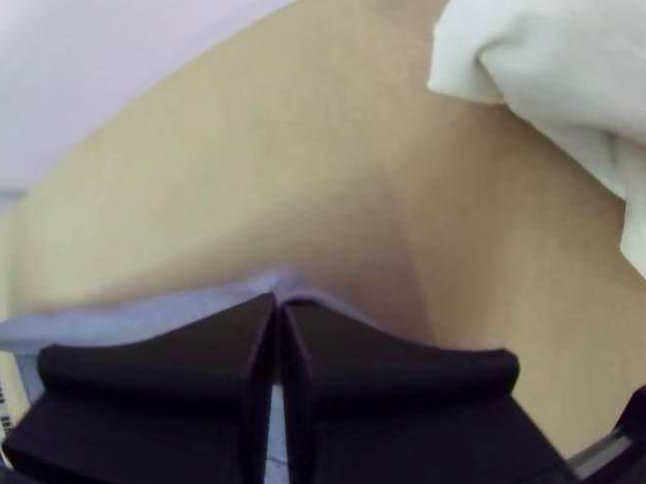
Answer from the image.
### What's the camera depth reading for the surface at x=535, y=203? (in centimetres) Round it. Number only.
15

### What is the distance between the surface at x=147, y=157 and the surface at x=535, y=203, measured point to point? (in centimetres) Round it. Number only.
27

### Can you tell how far the surface at x=269, y=104 is from the camera? (in centimetres) Round it. Number only.
20

